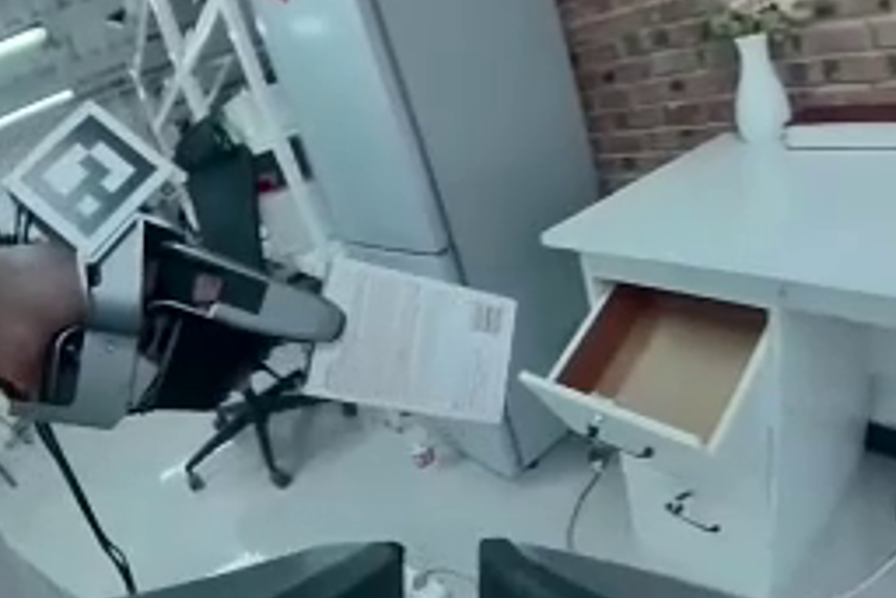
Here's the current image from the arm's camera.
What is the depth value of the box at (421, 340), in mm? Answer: Roughly 333 mm
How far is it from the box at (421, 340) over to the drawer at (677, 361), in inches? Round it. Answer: Roughly 28 in
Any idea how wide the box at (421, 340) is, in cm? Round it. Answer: Roughly 11 cm
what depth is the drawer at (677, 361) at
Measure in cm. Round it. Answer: Roughly 86 cm
